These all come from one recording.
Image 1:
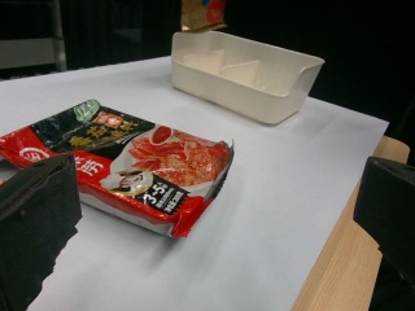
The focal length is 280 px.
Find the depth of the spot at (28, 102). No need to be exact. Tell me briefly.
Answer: 38 cm.
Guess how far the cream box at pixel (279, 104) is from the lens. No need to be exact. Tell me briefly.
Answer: The depth is 41 cm.
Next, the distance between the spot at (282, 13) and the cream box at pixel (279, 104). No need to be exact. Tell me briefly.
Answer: Around 53 cm.
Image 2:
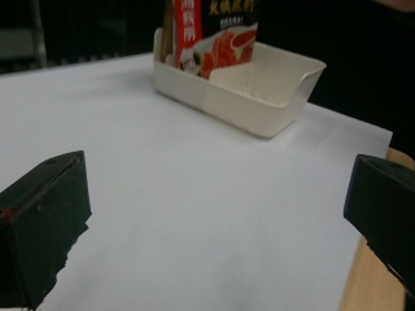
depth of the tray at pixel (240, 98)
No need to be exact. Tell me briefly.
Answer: Approximately 37 cm.
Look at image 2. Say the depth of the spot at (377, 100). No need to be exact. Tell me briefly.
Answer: Roughly 55 cm.
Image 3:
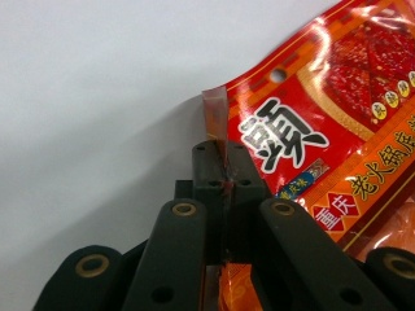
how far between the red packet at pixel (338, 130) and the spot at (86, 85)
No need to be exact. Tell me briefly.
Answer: 11 cm
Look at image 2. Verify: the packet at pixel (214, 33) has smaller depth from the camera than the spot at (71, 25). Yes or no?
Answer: Yes
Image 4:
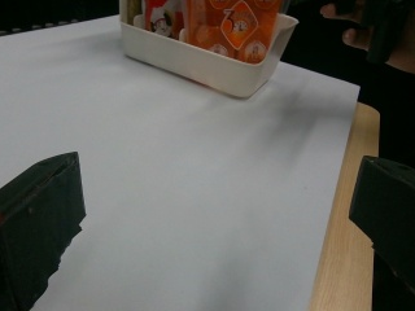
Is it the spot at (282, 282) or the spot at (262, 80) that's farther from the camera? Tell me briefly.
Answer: My answer is the spot at (262, 80).
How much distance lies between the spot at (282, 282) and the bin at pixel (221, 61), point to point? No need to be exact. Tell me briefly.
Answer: Somewhere around 26 cm.
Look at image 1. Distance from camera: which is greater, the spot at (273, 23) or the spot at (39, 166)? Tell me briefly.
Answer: The spot at (273, 23) sits farther back.
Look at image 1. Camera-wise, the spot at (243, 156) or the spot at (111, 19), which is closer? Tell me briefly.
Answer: the spot at (243, 156)
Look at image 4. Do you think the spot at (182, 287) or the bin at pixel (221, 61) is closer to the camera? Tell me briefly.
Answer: It looks like the spot at (182, 287) is nearer.
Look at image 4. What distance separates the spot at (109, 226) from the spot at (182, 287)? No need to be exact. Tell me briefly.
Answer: Around 6 cm.
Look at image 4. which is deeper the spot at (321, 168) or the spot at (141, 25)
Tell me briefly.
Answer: My answer is the spot at (141, 25).
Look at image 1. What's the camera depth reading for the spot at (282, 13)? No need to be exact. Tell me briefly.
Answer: The depth is 81 cm.
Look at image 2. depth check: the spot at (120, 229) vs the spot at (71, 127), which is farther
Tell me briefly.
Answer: the spot at (71, 127)
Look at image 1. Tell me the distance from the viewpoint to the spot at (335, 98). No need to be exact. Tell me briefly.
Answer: About 78 cm.
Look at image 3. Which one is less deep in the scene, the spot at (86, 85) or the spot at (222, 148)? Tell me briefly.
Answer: Should be the spot at (222, 148).
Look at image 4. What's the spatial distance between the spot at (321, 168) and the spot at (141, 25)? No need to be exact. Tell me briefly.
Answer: approx 31 cm
